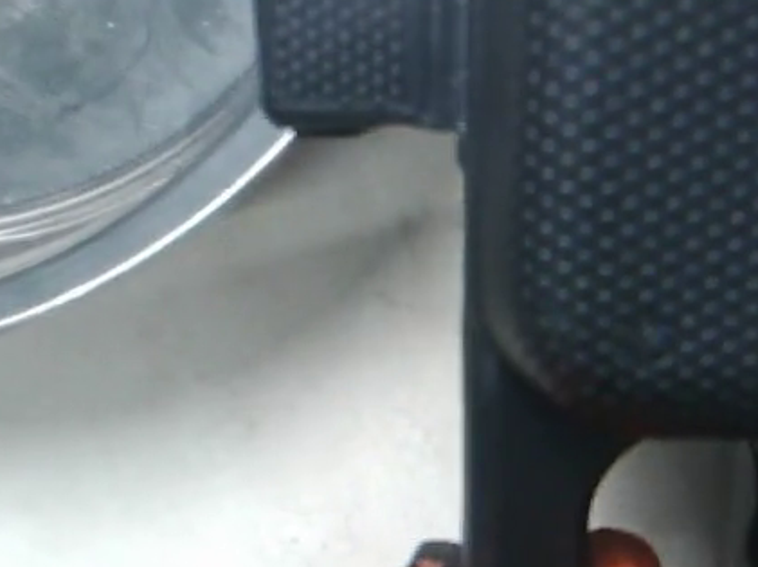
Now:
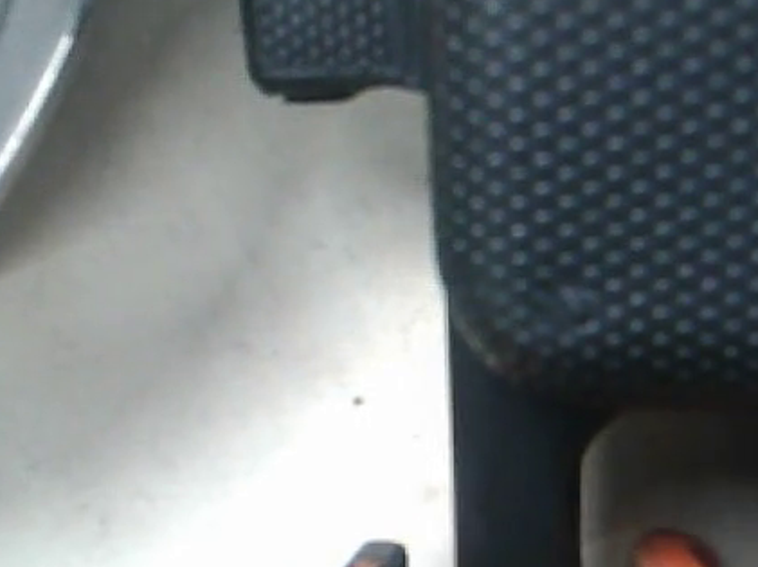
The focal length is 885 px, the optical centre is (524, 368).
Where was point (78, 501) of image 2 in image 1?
[234, 408]
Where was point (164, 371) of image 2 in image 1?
[321, 311]
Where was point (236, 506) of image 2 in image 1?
[361, 424]
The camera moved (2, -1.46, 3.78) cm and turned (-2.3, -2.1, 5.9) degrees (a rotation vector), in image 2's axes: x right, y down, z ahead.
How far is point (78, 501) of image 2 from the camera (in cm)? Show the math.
Same point in image 1: (234, 408)
Lens distortion: small
Corrected for the turn = (234, 408) rotated by (2.3, 2.1, -5.9) degrees = (274, 400)
Parallax in x = 274 - 78 = 196 px
Pixels from centre = 274 - 524 = -250 px
Depth = (focal length * move right - pixels from centre * move ahead) / parallax = (885 * 2 - (-250) * 3.78) / 196 = (1770 - (-945)) / 196 = 2715 / 196 = 13.9 cm
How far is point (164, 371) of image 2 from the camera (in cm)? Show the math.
Same point in image 1: (321, 311)
Lens distortion: small
Corrected for the turn = (321, 311) rotated by (2.3, 2.1, -5.9) degrees = (348, 295)
Parallax in x = 348 - 164 = 184 px
Pixels from centre = 348 - 524 = -176 px
Depth = (focal length * move right - pixels from centre * move ahead) / parallax = (885 * 2 - (-176) * 3.78) / 184 = (1770 - (-665.28)) / 184 = 2435.28 / 184 = 13.2 cm
